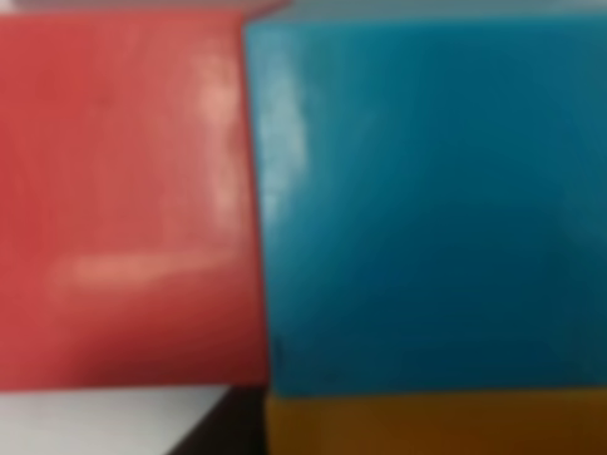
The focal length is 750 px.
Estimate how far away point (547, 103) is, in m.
0.078
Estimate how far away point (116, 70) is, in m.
0.081
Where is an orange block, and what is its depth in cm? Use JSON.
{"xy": [517, 435], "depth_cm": 8.9}
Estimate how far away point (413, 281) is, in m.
0.083
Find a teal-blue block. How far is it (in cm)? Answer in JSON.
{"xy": [453, 148], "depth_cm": 7.9}
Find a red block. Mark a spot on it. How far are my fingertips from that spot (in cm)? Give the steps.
Where the fingertips would meet: at (428, 377), depth ≈ 12.0 cm
Red block: at (132, 273), depth ≈ 8.7 cm
Ahead = object depth − fingertip depth = 8.7 − 12.0 = -3.3 cm
Right of the fingertips ≈ -3.5 cm
Down from the fingertips ≈ -2.0 cm
Total distance = √(ahead² + right² + down²) = √((-3.3)² + (-3.5)² + (-2.0)²) = 5.2 cm
